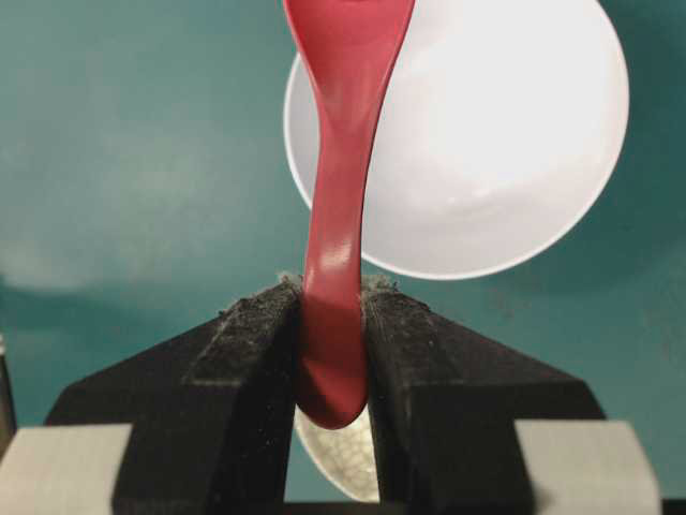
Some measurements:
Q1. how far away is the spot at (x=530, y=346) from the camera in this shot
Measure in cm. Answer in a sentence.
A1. From the lens, the spot at (x=530, y=346) is about 36.6 cm away.

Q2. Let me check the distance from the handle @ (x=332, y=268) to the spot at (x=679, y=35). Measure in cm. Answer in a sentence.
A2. The handle @ (x=332, y=268) and the spot at (x=679, y=35) are 29.0 cm apart.

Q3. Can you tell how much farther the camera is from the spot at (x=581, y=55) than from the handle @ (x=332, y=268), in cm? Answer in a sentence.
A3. The spot at (x=581, y=55) sits deeper in the scene than the handle @ (x=332, y=268), by 17.4 cm.

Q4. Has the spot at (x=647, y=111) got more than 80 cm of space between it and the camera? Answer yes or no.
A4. no

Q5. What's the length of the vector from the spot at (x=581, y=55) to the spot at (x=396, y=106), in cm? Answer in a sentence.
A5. The actual distance between the spot at (x=581, y=55) and the spot at (x=396, y=106) is close to 9.9 cm.

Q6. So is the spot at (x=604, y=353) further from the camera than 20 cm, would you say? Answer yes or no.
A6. yes

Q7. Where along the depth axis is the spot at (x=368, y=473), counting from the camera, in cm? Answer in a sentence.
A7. The picture puts the spot at (x=368, y=473) at a depth of 35.9 cm.

